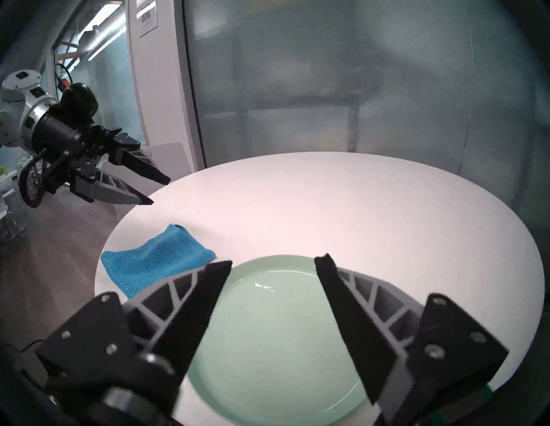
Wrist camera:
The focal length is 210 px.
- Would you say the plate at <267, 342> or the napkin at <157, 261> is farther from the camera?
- the napkin
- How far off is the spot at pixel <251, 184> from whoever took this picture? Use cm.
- around 57.0 centimeters
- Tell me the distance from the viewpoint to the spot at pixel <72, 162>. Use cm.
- around 19.0 centimeters
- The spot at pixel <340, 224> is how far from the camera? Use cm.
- around 36.4 centimeters
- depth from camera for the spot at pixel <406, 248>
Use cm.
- around 29.1 centimeters
